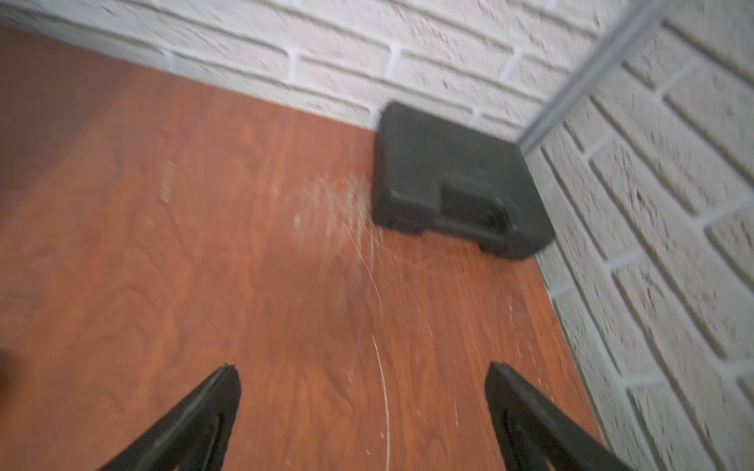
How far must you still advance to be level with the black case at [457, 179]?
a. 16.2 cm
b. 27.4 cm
b
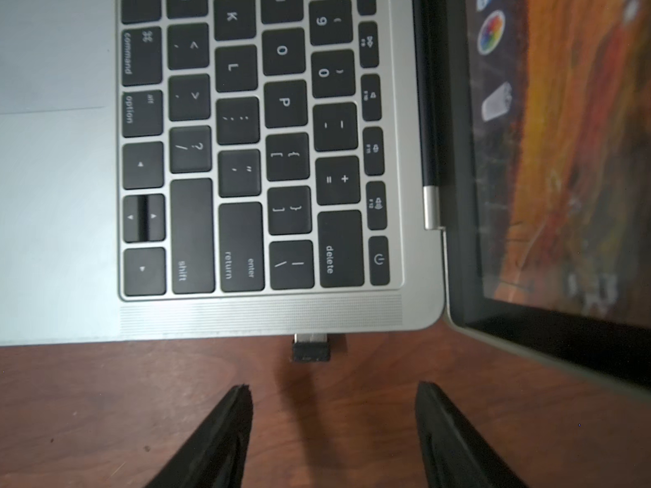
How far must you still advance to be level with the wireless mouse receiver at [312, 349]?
1.7 cm
